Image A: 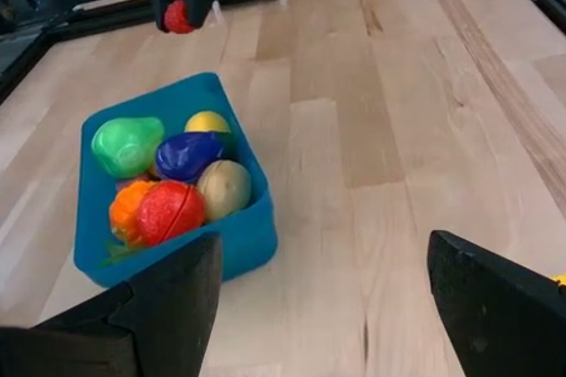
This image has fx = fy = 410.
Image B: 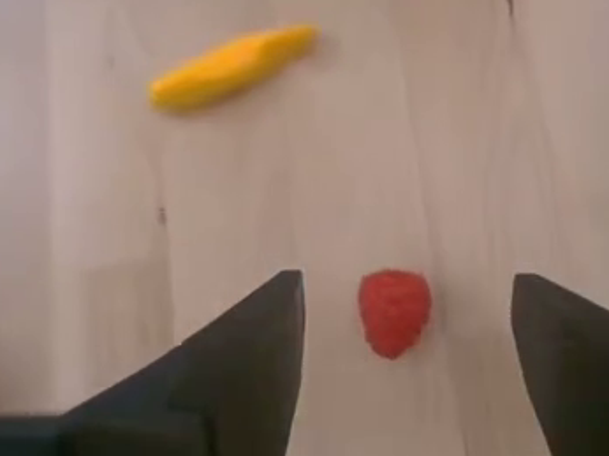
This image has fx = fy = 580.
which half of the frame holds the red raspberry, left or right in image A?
Left.
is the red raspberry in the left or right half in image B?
Right.
